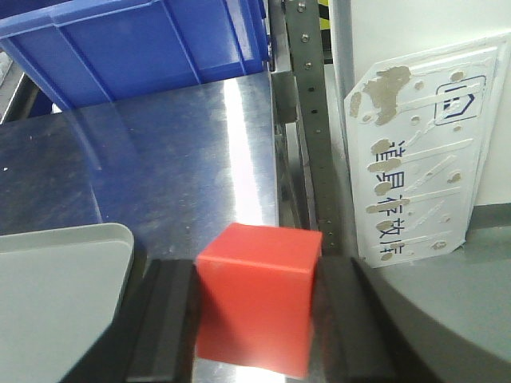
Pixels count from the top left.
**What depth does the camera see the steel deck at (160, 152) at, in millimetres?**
461

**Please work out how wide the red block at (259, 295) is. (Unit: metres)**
0.031

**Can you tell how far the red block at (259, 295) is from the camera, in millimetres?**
111

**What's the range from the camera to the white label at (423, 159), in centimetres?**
89.3

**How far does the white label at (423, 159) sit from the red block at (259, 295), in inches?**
34.2

